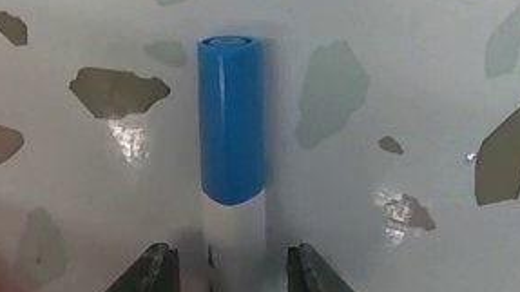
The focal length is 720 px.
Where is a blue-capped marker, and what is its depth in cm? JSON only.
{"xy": [232, 173], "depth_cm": 13.6}
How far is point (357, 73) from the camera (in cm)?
13.8
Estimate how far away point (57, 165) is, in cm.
14.8
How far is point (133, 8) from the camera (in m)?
0.135
